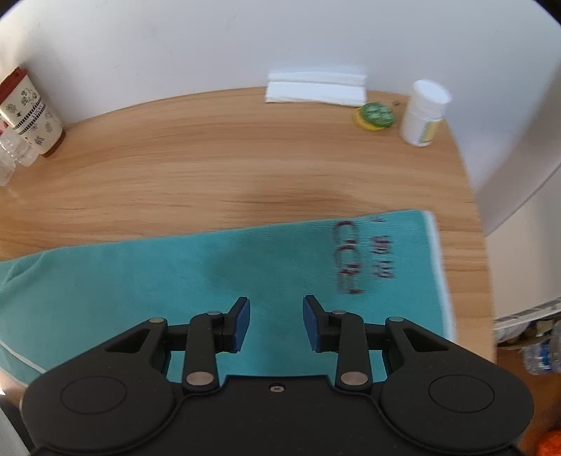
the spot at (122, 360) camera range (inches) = 2.3
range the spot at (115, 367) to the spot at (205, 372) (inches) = 1.0
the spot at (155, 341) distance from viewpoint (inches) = 2.8
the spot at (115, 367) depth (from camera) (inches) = 2.2
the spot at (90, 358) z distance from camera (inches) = 2.2
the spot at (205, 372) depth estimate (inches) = 2.3
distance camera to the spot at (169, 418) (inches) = 1.7
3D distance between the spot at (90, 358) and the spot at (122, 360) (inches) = 0.4
